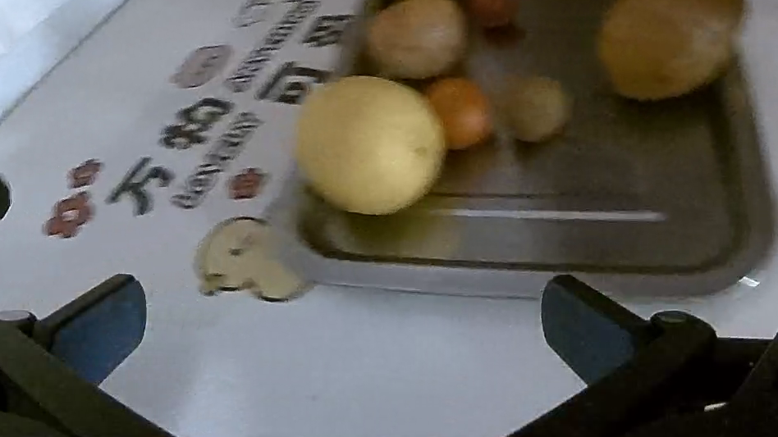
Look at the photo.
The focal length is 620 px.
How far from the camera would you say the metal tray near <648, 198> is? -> ~22.6 centimeters
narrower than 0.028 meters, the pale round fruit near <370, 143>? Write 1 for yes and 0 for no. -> 0
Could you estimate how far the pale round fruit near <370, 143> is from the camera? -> ~23.3 centimeters
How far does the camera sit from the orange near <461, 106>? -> ~26.4 centimeters
